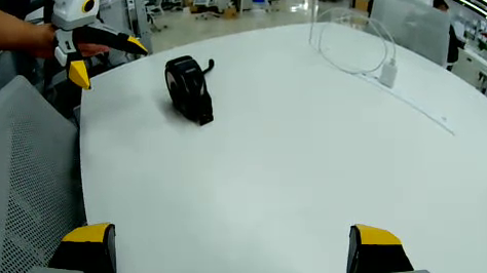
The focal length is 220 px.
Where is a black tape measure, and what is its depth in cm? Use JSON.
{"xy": [185, 76], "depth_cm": 30.3}
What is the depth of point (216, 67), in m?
0.49
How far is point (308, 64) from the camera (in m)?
0.50
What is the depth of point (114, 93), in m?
0.43
